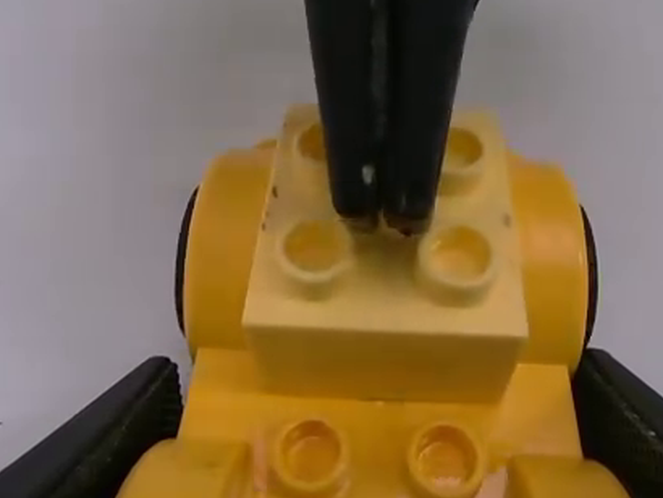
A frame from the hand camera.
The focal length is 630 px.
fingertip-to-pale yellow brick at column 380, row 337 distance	1 inch
